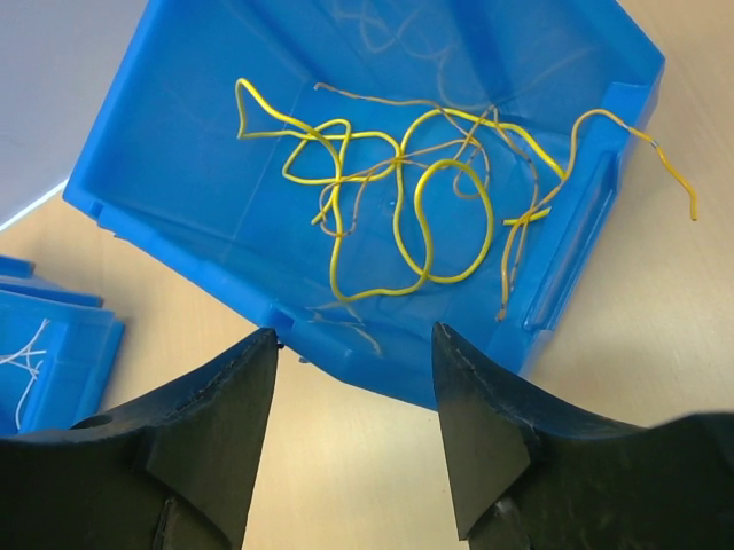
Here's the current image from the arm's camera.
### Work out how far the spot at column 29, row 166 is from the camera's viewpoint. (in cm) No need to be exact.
43 centimeters

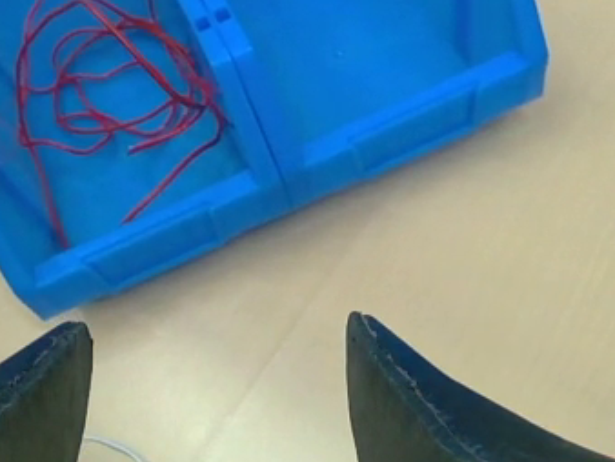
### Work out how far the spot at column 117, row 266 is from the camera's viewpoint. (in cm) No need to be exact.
38 centimeters

